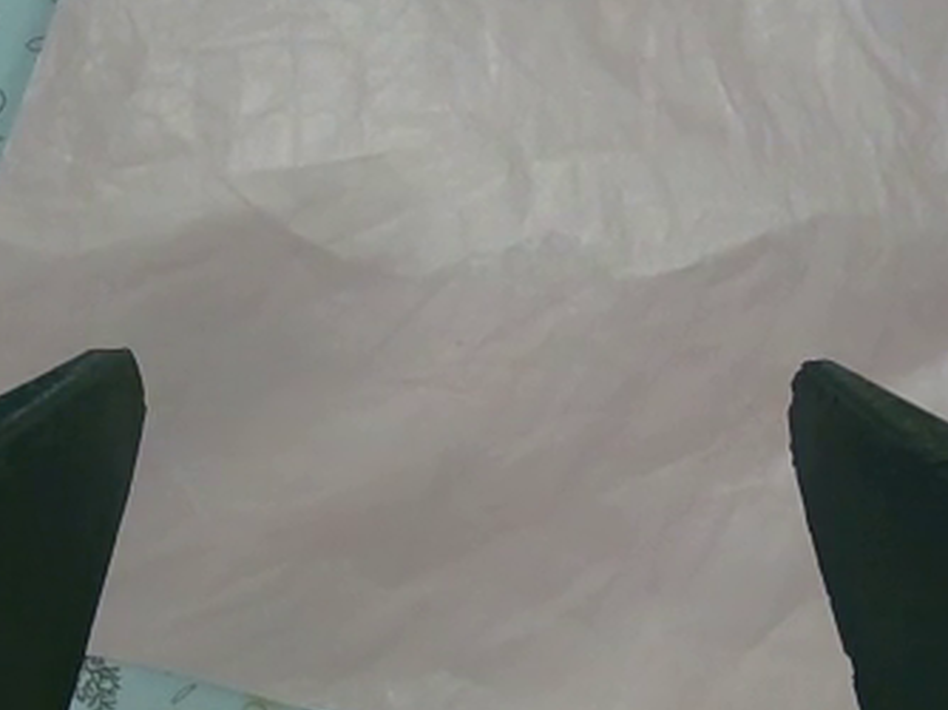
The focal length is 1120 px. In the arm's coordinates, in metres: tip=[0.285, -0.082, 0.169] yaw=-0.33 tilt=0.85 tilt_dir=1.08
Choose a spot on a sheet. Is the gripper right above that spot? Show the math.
Sheet: pixel (478, 123)
Going straight down, the gripper lands at: (368, 292)
Offset right in the picture ~ 0.029 m
Offset up in the picture ~ 0.044 m
Picture right, in the arm's axes = (cos(yaw), sin(yaw)) = (cos(-0.33), sin(-0.33)) = (0.946, -0.324)
Picture up, in the arm's axes = (-sin(yaw), cos(yaw)) = (0.324, 0.946)
Move = offset right * picture right + offset up * picture up = 0.029 * (0.946, -0.324) + 0.044 * (0.324, 0.946) = (0.042, 0.032) m
Goal = tip + move = (0.285, -0.082) + (0.042, 0.032) = (0.327, -0.050) m
Distance to move = sqrt(0.042**2 + 0.032**2) = 0.053 m
Lined up (within 0.02 m)? 0.053 >= 0.02, so no
